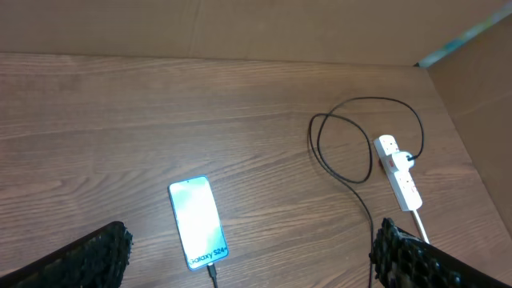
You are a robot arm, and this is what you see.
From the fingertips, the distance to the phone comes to 0.41 m.
